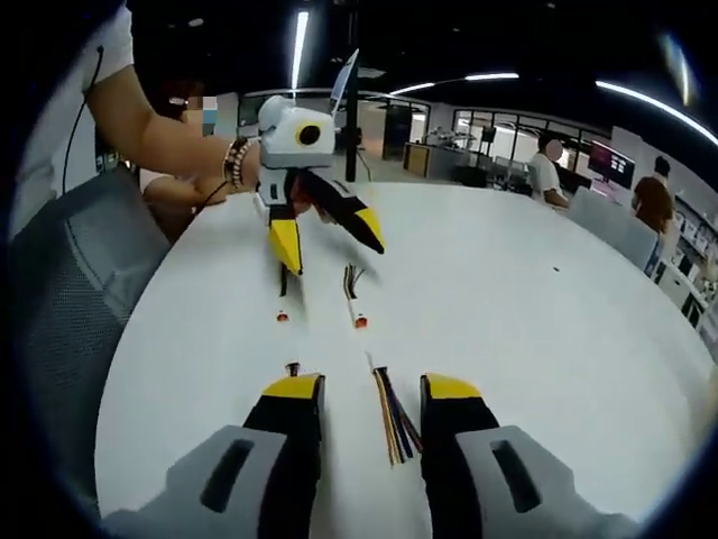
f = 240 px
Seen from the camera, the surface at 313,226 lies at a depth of 359 millimetres.
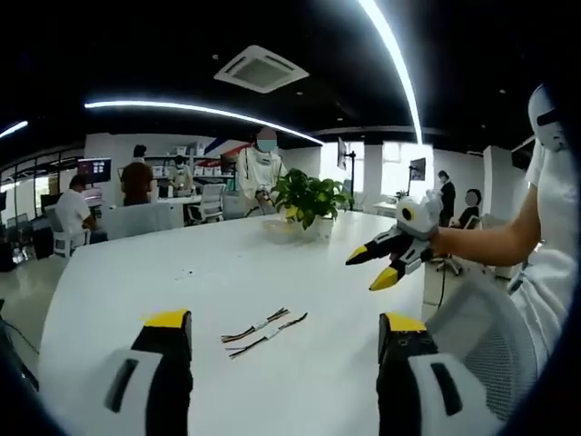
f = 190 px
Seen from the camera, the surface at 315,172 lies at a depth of 6112 millimetres.
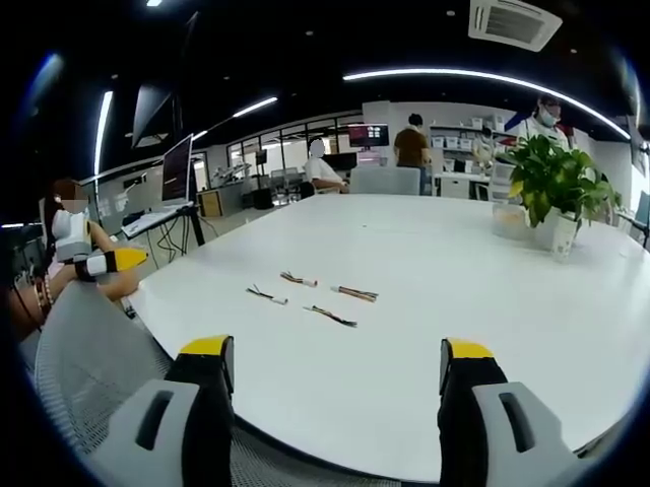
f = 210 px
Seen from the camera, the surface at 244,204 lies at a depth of 5073 millimetres.
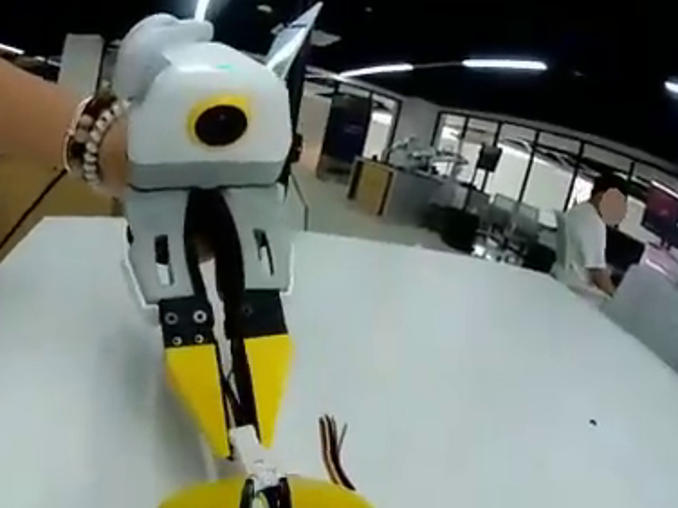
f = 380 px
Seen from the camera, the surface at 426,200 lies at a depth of 5240 millimetres.
